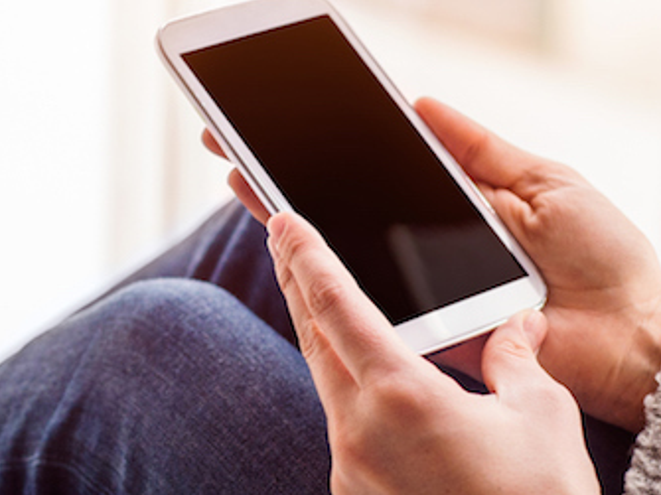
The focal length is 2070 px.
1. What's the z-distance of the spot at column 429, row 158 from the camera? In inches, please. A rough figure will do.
28 inches.
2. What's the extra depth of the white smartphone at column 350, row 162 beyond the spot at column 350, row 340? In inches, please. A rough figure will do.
4 inches.
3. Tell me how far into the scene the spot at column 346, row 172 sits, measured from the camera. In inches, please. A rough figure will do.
27 inches.
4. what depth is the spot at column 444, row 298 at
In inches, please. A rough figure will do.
27 inches.
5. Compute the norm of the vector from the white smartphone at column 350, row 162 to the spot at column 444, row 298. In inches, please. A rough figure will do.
2 inches.
